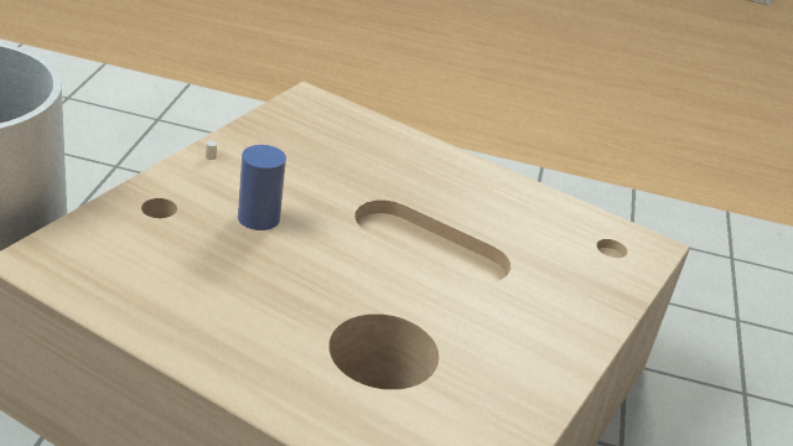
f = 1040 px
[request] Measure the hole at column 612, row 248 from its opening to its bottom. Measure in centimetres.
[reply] 0.5
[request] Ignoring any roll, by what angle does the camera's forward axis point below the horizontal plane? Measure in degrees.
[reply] 34
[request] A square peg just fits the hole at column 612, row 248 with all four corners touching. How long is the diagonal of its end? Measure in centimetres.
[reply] 1.4
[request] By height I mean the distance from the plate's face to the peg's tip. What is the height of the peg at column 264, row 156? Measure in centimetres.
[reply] 3.0
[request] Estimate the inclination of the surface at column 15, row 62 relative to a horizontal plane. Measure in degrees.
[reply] 90
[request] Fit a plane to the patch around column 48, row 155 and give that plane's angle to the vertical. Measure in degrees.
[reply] 0
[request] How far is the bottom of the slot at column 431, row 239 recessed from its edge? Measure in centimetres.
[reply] 0.7
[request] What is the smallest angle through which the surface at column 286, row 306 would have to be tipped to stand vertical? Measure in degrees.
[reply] 90
